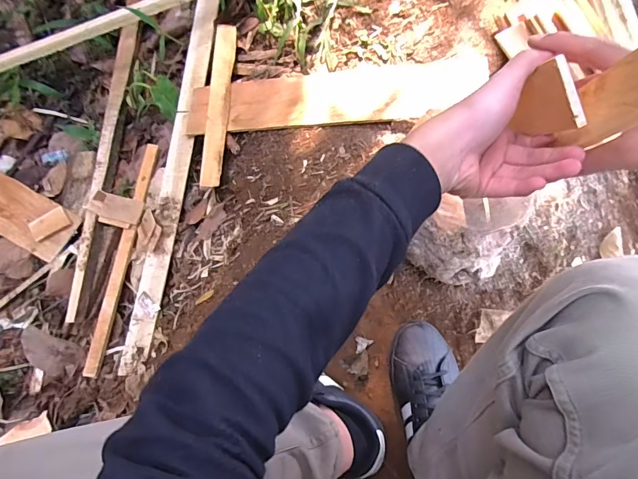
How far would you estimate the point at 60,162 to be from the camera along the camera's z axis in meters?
0.868

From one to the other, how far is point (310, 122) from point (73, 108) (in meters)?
0.577

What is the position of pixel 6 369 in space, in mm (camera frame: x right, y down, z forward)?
(-556, 231, 731)

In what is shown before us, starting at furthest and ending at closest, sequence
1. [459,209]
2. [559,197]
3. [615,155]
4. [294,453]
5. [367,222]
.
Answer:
[559,197]
[459,209]
[294,453]
[615,155]
[367,222]

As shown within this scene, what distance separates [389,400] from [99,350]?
51.1 centimetres

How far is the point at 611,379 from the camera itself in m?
0.193

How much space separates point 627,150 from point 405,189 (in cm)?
18.0

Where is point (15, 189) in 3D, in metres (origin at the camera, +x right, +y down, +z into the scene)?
(-0.611, -0.101, 0.825)

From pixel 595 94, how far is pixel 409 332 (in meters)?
0.383

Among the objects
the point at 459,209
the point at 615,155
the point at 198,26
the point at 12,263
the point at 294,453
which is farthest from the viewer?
the point at 198,26

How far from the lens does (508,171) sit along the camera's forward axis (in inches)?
13.70

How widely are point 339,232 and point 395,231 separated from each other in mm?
40

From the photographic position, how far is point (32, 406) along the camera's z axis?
71.1 centimetres

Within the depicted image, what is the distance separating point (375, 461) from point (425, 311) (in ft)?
0.751

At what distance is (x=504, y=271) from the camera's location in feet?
2.123

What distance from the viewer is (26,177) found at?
2.766 feet

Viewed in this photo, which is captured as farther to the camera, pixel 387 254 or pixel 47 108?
pixel 47 108

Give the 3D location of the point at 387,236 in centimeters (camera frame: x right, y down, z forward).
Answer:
(4.4, -0.2, 26.4)

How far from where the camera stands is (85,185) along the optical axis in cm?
82.5

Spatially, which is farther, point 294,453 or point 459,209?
point 459,209

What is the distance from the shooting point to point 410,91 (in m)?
0.694

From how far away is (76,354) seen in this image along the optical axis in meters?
0.727

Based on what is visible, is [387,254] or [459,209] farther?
[459,209]
